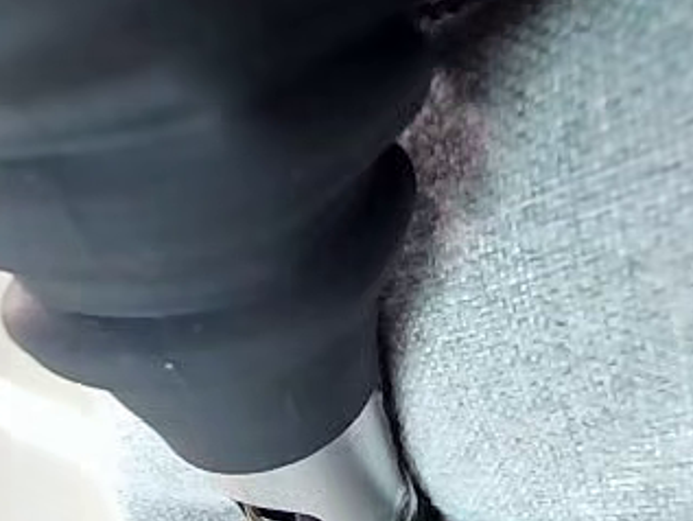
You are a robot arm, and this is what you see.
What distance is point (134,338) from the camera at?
Estimated at 65 mm.
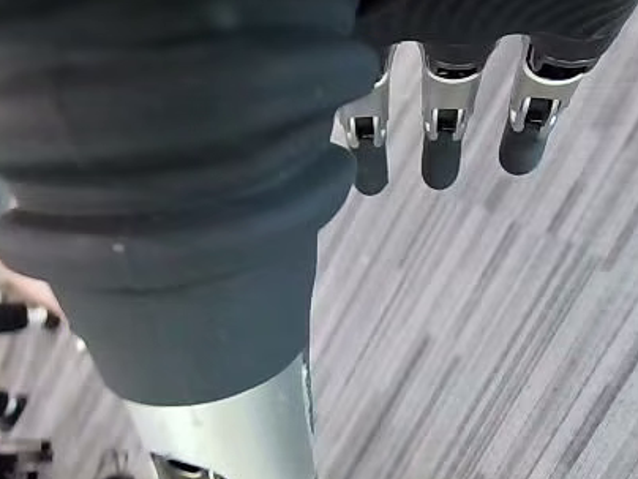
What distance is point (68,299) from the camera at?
Estimated at 66 mm.
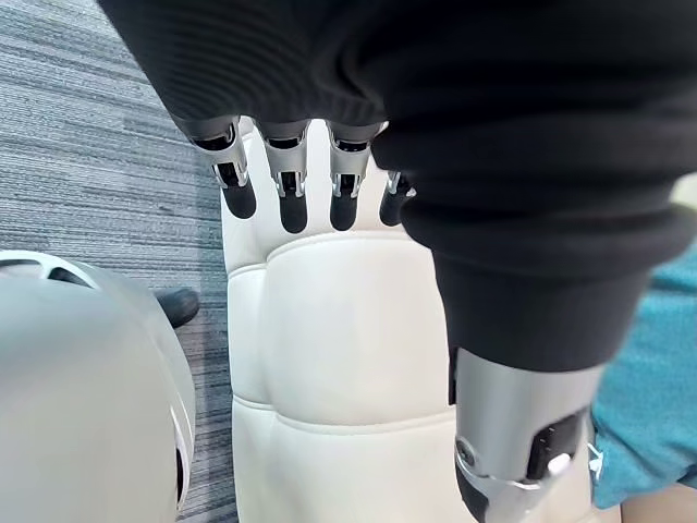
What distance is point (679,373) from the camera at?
Estimated at 452 mm.
